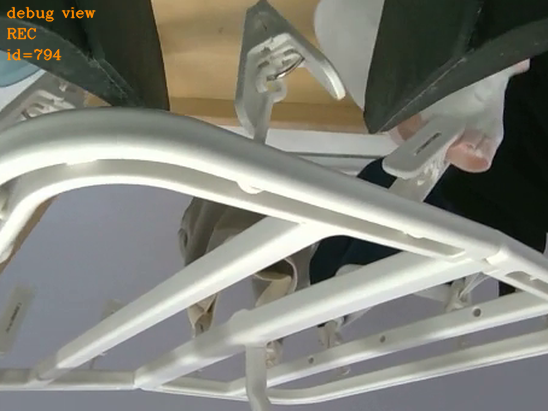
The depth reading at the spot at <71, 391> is 61.1 centimeters.
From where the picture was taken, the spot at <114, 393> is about 60.8 centimeters away.
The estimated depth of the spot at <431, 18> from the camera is 9.5 centimeters.
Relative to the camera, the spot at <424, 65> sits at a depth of 10.0 centimeters.
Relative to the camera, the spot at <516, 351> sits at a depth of 30.9 centimeters.
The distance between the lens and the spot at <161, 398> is 60.1 centimeters.
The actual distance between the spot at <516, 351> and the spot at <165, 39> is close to 59.7 centimeters.
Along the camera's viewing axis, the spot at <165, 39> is 68.5 centimeters out.
